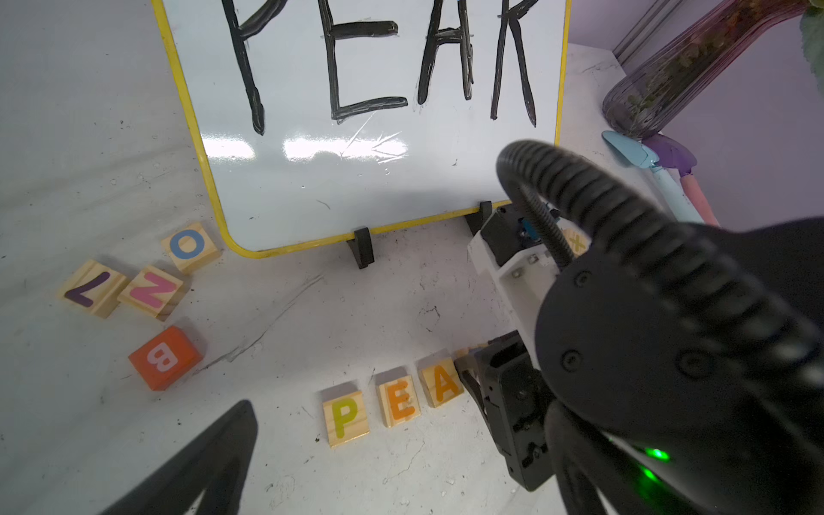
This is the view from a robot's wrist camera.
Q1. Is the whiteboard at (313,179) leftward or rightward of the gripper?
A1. Pretty sure it's left.

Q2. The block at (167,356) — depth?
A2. Depth: 20 cm.

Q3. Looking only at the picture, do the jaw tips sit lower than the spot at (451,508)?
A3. No.

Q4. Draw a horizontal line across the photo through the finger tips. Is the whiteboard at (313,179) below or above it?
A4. In the photo, the whiteboard at (313,179) is above the finger tips.

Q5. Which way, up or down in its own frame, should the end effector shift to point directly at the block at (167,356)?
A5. Move down.

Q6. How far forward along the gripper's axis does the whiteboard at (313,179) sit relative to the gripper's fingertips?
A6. 18 cm in the pointing direction.

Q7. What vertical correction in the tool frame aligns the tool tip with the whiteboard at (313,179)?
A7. Jog 3 cm up.

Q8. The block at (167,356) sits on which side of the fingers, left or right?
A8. The answer is left.

